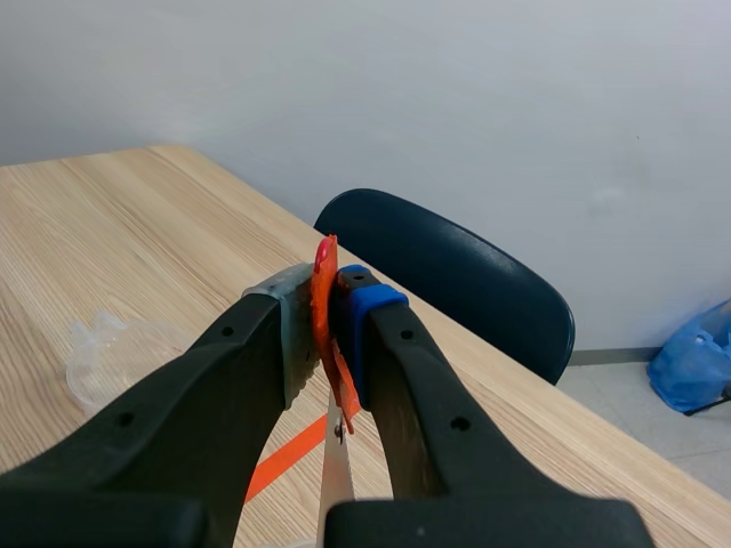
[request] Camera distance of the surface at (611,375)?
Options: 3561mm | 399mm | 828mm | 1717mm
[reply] 1717mm
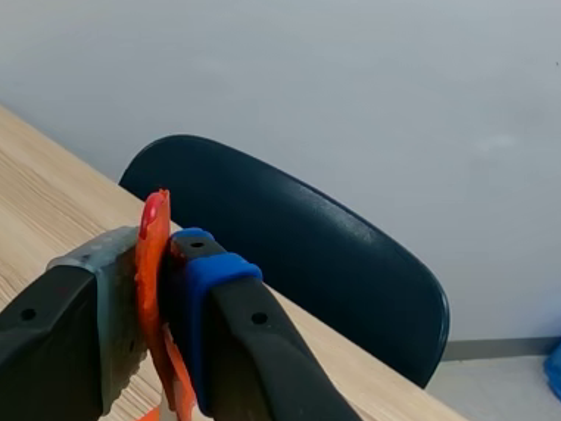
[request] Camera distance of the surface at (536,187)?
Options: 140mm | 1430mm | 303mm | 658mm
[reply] 1430mm
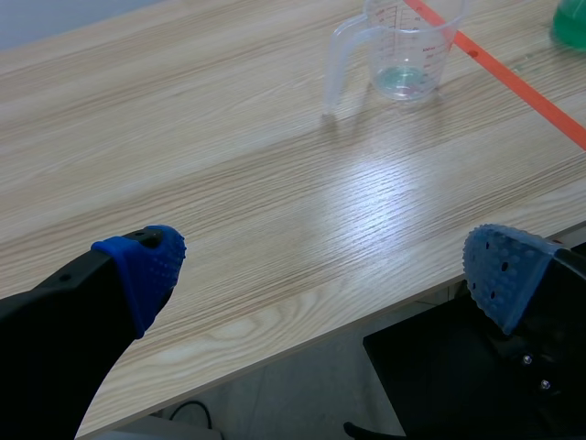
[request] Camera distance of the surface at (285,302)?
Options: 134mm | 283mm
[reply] 283mm
